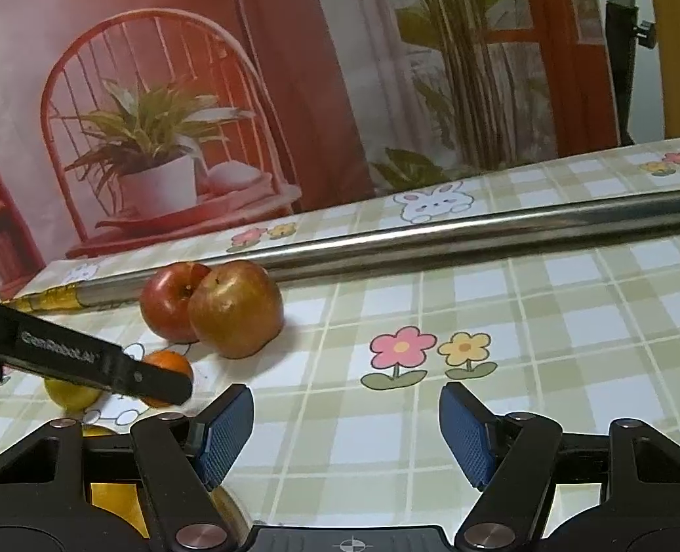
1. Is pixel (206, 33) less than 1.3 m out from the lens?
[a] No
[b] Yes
b
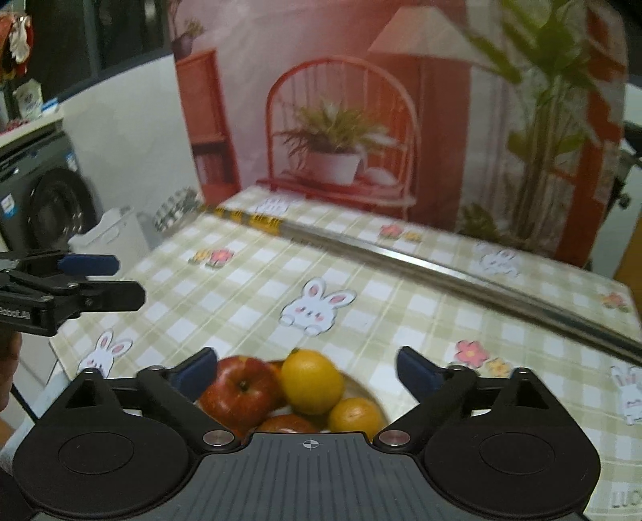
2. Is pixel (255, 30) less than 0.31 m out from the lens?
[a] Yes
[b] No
b
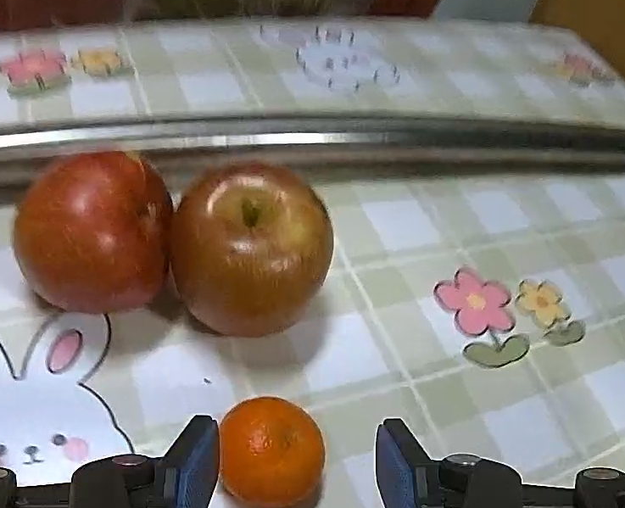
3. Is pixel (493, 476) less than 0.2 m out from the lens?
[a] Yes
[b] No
a
